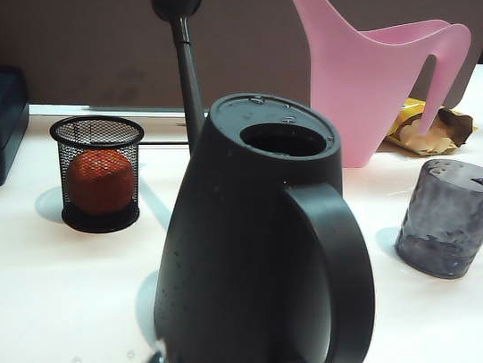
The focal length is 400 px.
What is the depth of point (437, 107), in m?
0.62
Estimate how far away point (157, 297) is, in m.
0.31
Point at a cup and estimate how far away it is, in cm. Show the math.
Location: (440, 239)
Opposite edges: (428, 272), (466, 163)
Size in the image = √((466 - 428)² + (272 - 163)²) = 115 px
Real size ≈ 11.7 cm
Depth = focal length · real size / size in the image = 400 · 11.7 / 115 = 40.7 cm
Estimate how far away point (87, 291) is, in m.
0.35
